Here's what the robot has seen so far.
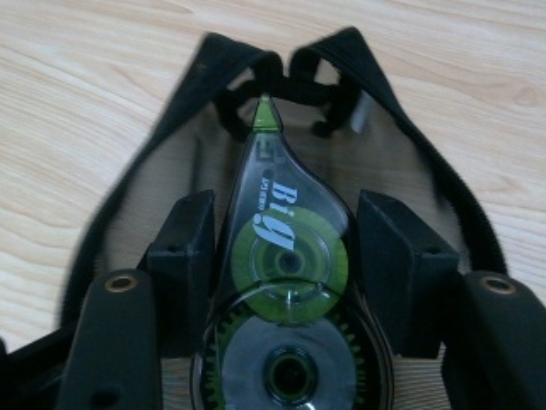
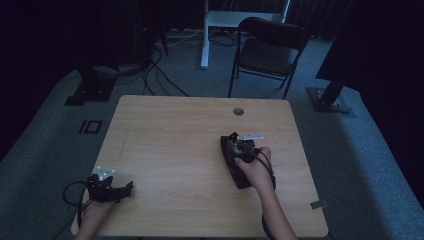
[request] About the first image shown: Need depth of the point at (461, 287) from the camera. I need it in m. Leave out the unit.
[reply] 0.070
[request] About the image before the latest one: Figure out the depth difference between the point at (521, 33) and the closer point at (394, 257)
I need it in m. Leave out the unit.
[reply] 0.154
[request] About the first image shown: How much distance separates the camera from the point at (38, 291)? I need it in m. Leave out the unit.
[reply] 0.158
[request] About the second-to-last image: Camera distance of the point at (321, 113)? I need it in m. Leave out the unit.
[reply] 0.202
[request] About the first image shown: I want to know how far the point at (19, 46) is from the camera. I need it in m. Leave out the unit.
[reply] 0.217
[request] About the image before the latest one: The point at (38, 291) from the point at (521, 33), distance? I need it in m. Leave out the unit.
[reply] 0.301
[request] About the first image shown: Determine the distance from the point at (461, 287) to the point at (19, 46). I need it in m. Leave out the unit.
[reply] 0.265
